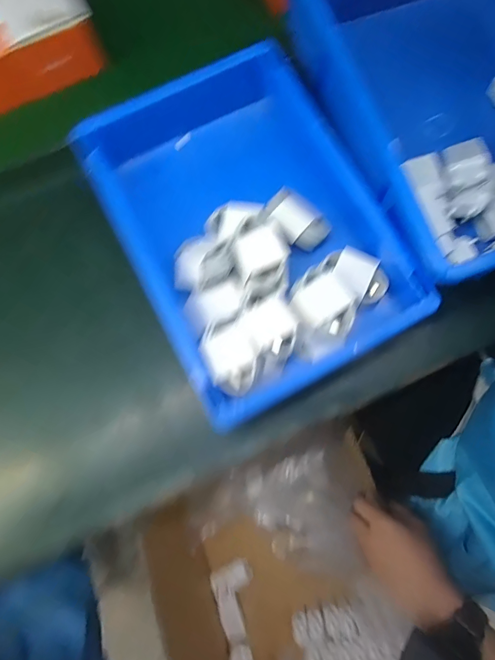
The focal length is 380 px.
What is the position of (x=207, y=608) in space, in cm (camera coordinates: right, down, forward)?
(-6.3, 47.6, 67.0)

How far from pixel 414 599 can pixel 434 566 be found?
0.037 meters

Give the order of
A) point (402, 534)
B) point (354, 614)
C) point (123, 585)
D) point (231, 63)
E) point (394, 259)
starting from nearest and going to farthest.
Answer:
point (394, 259) < point (231, 63) < point (402, 534) < point (354, 614) < point (123, 585)

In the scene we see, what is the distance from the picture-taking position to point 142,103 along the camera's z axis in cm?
37.1

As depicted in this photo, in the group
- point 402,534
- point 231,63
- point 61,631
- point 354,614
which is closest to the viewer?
point 231,63

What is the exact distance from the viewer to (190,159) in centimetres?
42.7

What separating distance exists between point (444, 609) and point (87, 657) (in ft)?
1.372

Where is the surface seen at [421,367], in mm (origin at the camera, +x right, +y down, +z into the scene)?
(172, 36, 361)

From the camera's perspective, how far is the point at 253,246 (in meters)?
0.344

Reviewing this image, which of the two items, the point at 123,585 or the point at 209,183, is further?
the point at 123,585

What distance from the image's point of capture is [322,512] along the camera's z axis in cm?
61.6

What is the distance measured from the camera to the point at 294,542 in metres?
0.678

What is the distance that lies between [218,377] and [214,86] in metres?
0.292

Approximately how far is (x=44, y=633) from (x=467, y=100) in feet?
2.570

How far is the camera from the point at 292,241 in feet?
1.157

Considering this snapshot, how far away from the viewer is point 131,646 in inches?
34.43

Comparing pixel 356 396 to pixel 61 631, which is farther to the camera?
pixel 61 631

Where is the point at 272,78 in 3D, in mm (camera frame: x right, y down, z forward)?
(27, -252, 379)

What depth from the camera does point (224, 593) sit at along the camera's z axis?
2.234 ft

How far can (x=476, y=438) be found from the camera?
0.356 m

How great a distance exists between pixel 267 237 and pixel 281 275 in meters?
0.037

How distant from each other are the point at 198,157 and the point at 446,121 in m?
0.279

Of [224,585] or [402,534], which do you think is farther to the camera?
[224,585]
